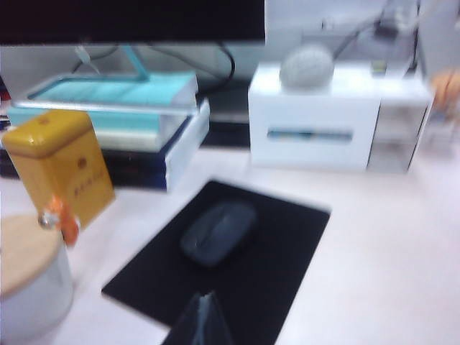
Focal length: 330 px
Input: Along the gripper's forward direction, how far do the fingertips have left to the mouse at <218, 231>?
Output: Something like 207mm.
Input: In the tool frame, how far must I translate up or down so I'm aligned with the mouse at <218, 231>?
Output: Move 161mm down.
